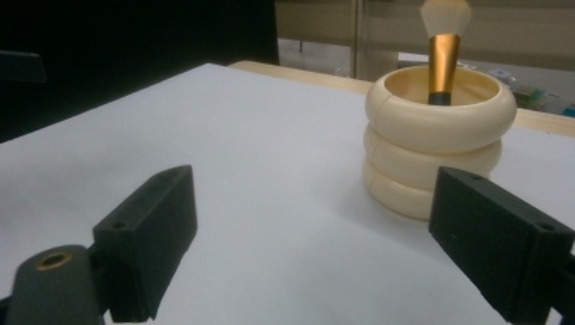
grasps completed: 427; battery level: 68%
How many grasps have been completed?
427 grasps

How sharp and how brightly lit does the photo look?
It looks somewhat soft and grainy, with moderate, slightly dim indoor light.

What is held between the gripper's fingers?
Nothing; it's open and empty.

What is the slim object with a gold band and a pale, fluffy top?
It is a brush, most likely a makeup brush.

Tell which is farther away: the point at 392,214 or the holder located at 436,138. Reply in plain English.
The more distant is the point at 392,214.

